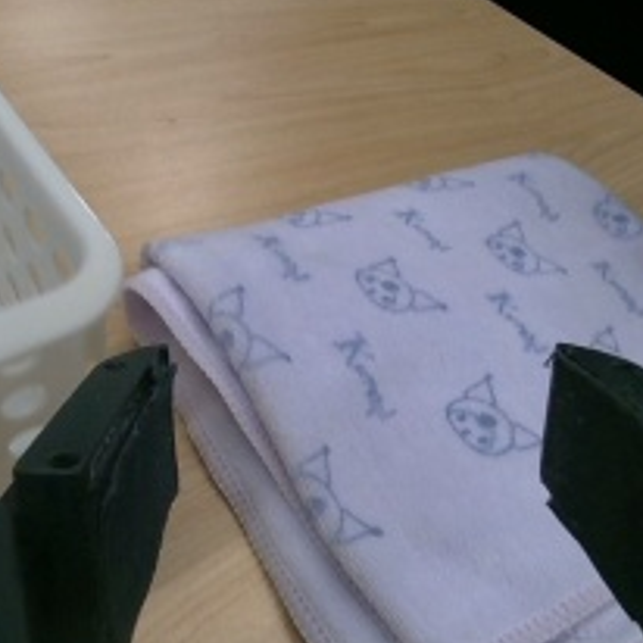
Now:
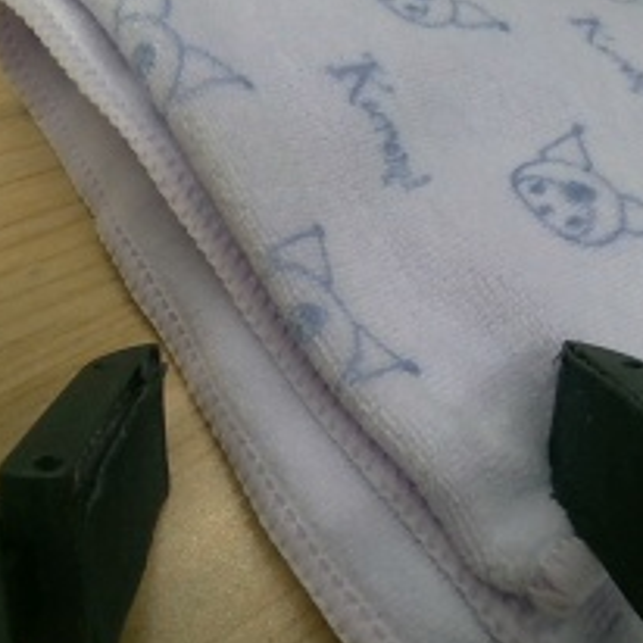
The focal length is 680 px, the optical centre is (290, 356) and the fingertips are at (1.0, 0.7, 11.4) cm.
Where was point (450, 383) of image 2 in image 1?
[401, 540]
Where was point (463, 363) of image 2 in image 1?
[410, 528]
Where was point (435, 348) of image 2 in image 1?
[394, 518]
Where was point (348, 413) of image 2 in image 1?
[338, 562]
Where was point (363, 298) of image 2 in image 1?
[352, 489]
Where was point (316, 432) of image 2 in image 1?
[326, 570]
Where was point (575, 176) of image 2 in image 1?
[485, 409]
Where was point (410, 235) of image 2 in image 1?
[382, 449]
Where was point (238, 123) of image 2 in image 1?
[282, 384]
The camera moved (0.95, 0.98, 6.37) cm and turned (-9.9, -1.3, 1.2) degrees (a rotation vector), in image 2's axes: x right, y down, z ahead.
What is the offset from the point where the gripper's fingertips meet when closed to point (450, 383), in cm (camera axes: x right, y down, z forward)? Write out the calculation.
Same point in image 1: (401, 540)
Lens distortion: small, but the point shifts too little to triangulate reliably
Depth ≈ 8.8 cm
Right of the camera = (x - centre x) * depth / focal length = (450 - 290) * 8.8 / 680 = 2.1 cm
Down from the camera = (y - centre y) * depth / focal length = (383 - 356) * 8.8 / 680 = 0.3 cm
From the fingertips = (right, down, depth) - fingertips = (2.1, 0.3, 8.8) - (1.0, 0.7, 11.4) = (1.1, -0.4, -2.6) cm
Is that point where the fingertips would close? maybe
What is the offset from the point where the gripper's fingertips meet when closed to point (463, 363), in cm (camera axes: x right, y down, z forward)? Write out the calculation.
Same point in image 1: (410, 528)
Lens distortion: small
Corrected for the turn = (410, 528) rotated by (9.9, 1.3, -1.2) degrees = (425, 405)
Disparity in y = 405 - 363 = 42 px
Pixels from centre = 405 - 356 = 49 px
Depth = (focal length * move down - pixels from centre * move ahead) / disparity = (680 * 0.98 - 49 * 6.37) / 42 = (666.4 - 312.13) / 42 = 354.27 / 42 = 8.4 cm
Right of the camera = (x - centre x) * depth / focal length = (463 - 290) * 8.4 / 680 = 2.1 cm
Down from the camera = (y - centre y) * depth / focal length = (363 - 356) * 8.4 / 680 = 0.1 cm
From the fingertips = (right, down, depth) - fingertips = (2.1, 0.1, 8.4) - (1.0, 0.7, 11.4) = (1.1, -0.6, -3.0) cm
Is that point where the fingertips would close? maybe
